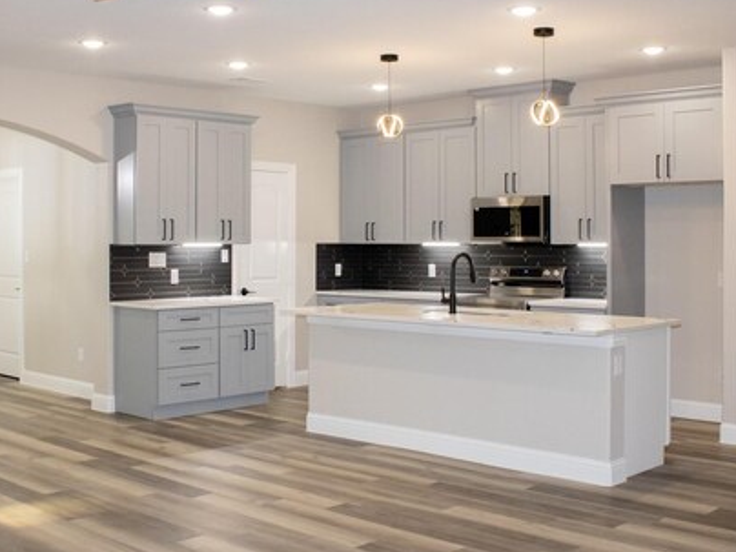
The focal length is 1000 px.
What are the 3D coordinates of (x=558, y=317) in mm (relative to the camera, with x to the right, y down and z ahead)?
(1173, 261, 6266)

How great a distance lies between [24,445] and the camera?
268 inches

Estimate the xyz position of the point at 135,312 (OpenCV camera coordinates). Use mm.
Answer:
(-1876, 294, 7967)

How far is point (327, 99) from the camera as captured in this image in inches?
375

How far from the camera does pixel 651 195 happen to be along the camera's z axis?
8283 millimetres

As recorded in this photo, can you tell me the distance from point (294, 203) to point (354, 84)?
155 centimetres

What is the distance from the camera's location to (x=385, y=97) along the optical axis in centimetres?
940

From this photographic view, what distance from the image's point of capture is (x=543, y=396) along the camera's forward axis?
5982 mm

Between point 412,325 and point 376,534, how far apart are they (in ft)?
6.57

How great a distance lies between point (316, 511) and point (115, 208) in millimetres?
3928

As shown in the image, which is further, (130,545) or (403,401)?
(403,401)

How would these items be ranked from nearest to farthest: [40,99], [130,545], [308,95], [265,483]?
1. [130,545]
2. [265,483]
3. [40,99]
4. [308,95]

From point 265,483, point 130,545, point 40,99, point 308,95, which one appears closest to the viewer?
point 130,545

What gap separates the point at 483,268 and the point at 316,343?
247 cm

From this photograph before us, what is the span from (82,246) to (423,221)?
123 inches

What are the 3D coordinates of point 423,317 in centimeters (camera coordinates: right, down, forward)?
(35, 27, 640)

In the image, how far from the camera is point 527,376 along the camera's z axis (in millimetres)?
6058

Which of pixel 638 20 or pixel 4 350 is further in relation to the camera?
pixel 4 350

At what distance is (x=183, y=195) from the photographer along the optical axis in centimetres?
830

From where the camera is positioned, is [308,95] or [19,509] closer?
[19,509]

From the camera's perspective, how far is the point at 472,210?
29.4 feet

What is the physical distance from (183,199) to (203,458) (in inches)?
104

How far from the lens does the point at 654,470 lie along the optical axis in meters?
6.15
